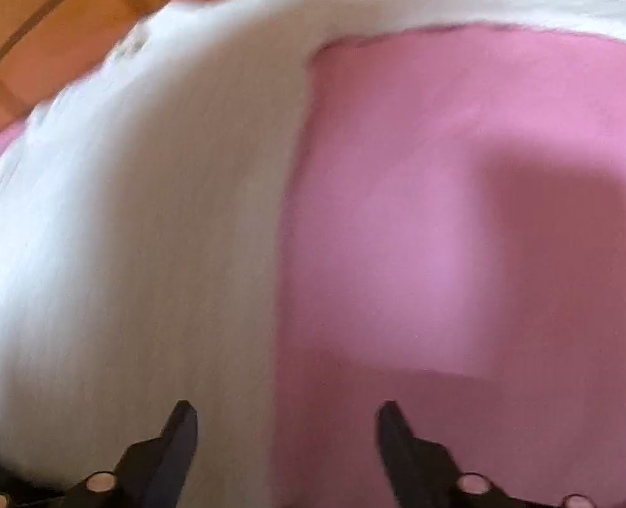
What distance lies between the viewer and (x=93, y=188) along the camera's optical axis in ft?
0.898

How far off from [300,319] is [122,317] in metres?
0.113

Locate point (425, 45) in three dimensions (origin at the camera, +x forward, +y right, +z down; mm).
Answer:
(264, 91, -168)

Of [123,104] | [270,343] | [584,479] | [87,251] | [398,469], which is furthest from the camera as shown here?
[123,104]

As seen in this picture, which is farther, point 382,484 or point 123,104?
point 123,104

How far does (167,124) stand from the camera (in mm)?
272

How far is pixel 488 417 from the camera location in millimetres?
144

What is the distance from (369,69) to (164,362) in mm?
245

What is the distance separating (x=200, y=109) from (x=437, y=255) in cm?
19.8

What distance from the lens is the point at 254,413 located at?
6.88 inches

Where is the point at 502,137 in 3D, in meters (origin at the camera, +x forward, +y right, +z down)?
(0.205, 0.114, -0.073)

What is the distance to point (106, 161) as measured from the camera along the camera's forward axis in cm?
28.2

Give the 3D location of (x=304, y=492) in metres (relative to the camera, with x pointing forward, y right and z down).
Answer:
(0.153, -0.002, 0.109)

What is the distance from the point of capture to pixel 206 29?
345 mm

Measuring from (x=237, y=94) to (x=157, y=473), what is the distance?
0.835 ft

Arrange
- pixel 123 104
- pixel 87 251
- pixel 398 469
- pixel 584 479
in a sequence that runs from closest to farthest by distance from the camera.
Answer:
1. pixel 398 469
2. pixel 584 479
3. pixel 87 251
4. pixel 123 104

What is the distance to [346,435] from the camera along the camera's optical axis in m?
0.160

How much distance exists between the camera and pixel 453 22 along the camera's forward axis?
26.5 centimetres

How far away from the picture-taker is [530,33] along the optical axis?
24.2 cm

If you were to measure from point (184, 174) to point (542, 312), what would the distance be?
22.5 cm

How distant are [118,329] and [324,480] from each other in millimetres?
151

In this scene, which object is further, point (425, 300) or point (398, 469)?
point (425, 300)
